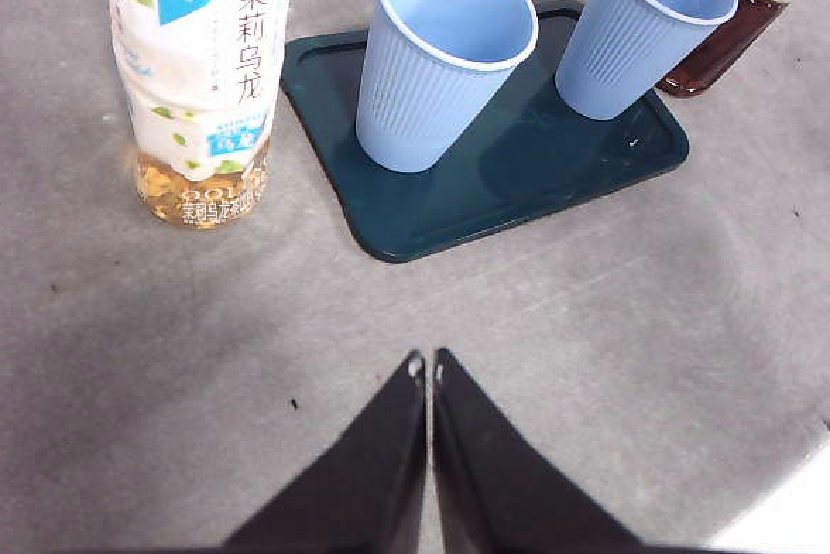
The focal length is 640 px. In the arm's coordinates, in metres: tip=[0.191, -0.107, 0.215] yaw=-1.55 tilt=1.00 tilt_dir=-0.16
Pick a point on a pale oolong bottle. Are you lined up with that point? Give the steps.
Pale oolong bottle: at (199, 45)
Where the gripper would land, going straight down: (318, 538)
Offset right in the image ≈ -0.068 m
Offset up in the image ≈ 0.125 m
Image right, in the arm's axes = (cos(yaw), sin(yaw)) = (cos(-1.55), sin(-1.55)) = (0.021, -1.000)
Image up, in the arm's axes = (-sin(yaw), cos(yaw)) = (1.000, 0.021)
Move = offset right × image right + offset up × image up = -0.068 × (0.021, -1.000) + 0.125 × (1.000, 0.021) = (0.124, 0.071) m
Target = tip + move = (0.191, -0.107) + (0.124, 0.071) = (0.315, -0.036) m
Length of the move = √(0.124² + 0.071²) = 0.143 m
Lined up (within 0.02 m)? 0.143 ≥ 0.02, so no
